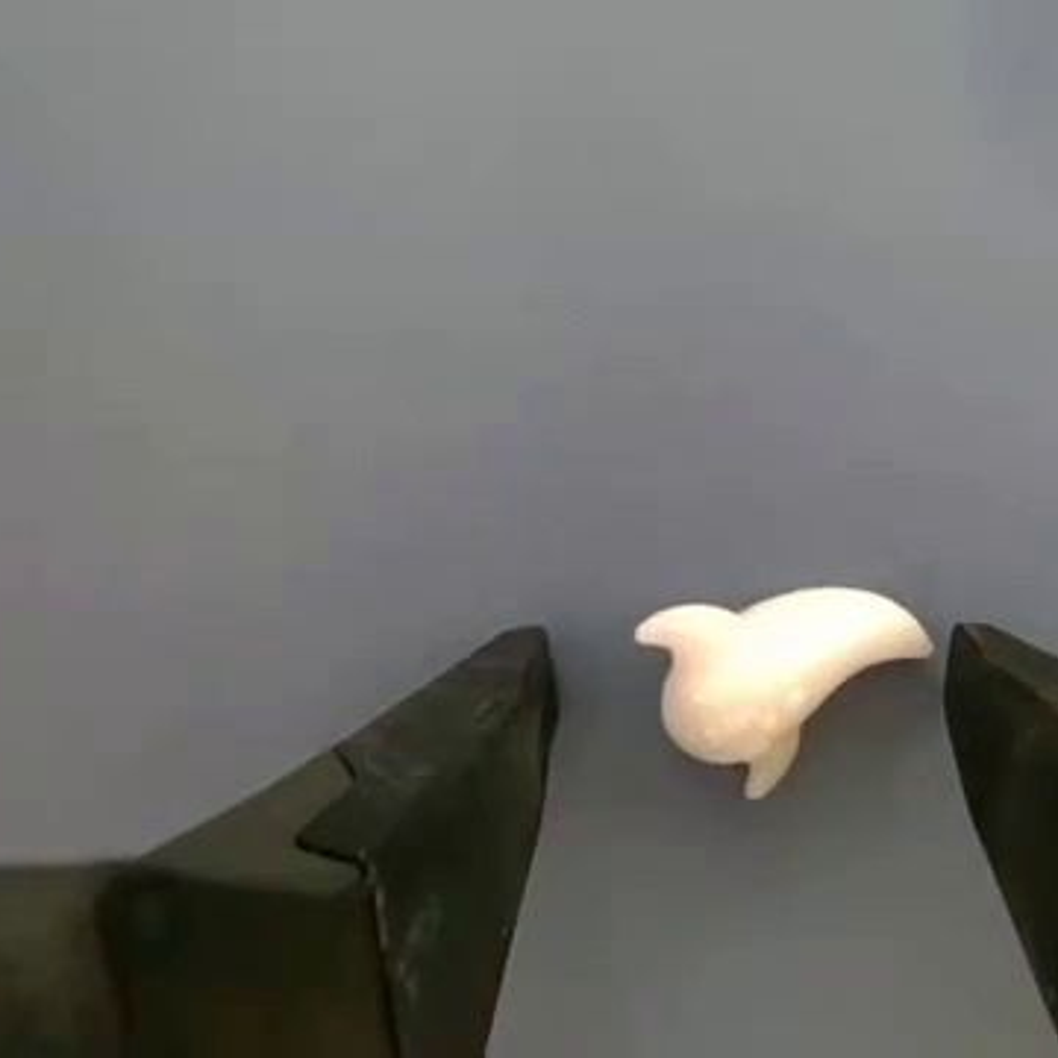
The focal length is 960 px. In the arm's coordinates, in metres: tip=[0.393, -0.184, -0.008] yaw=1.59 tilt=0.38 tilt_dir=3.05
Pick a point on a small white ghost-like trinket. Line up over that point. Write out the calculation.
Small white ghost-like trinket: pixel (765, 659)
Spot straight below the gripper: (745, 685)
Gap right in the image ≈ 0.001 m
Gap up in the image ≈ 0.004 m
Image right, in the arm's axes = (cos(yaw), sin(yaw)) = (cos(1.59), sin(1.59)) = (-0.019, 1.000)
Image up, in the arm's axes = (-sin(yaw), cos(yaw)) = (-1.000, -0.019)
Move = gap right × image right + gap up × image up = 0.001 × (-0.019, 1.000) + 0.004 × (-1.000, -0.019) = (-0.004, 0.001) m
New position = tip + move = (0.393, -0.184) + (-0.004, 0.001) = (0.389, -0.183) m
Length of the move = √((-0.004)² + 0.001²) = 0.004 m
Lined up already (within 0.02 m)? 0.004 < 0.02, so yes
